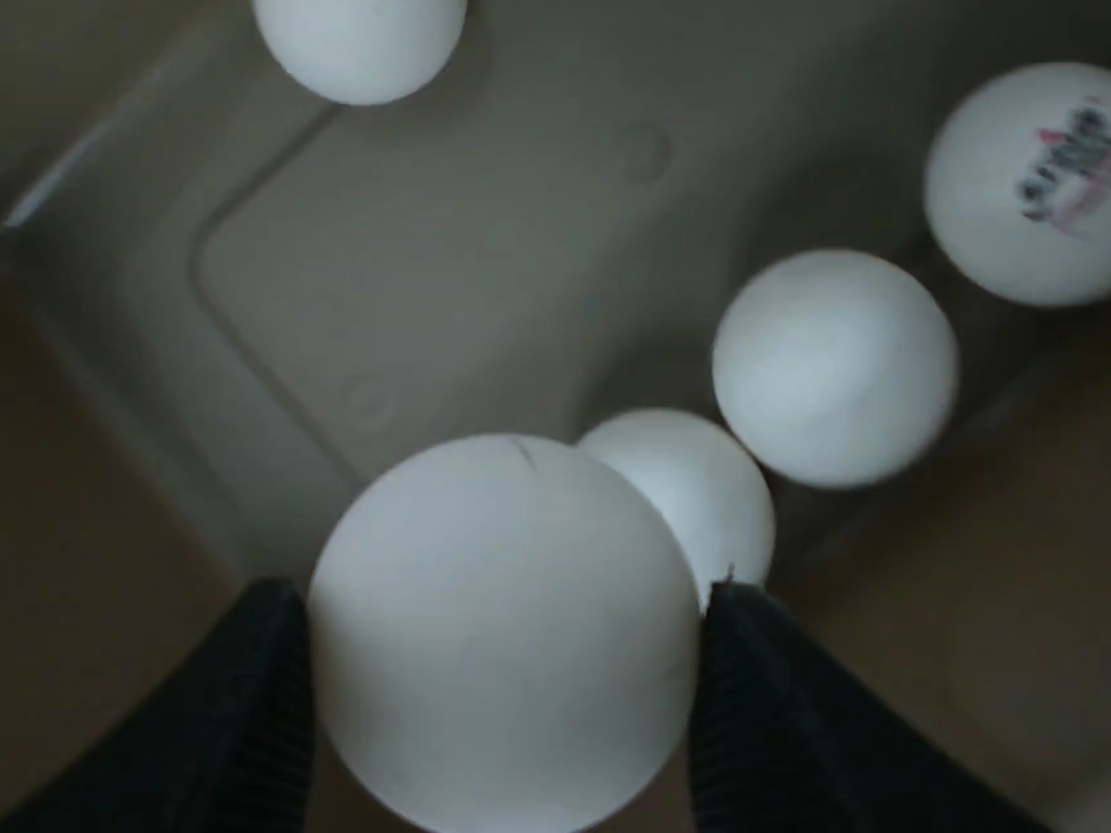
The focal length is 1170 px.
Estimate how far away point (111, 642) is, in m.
0.20
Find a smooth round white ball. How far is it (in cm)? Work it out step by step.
Position in the image: (1062, 158)
Edges: (1058, 64), (1058, 306)
Size in pixels = 306 − 64 = 242 px
True size ≈ 4.1 cm
Depth = focal length × true size ÷ size in pixels = 1170 × 4.1 ÷ 242 = 19.8 cm
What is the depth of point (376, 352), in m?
0.24
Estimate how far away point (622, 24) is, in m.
0.24
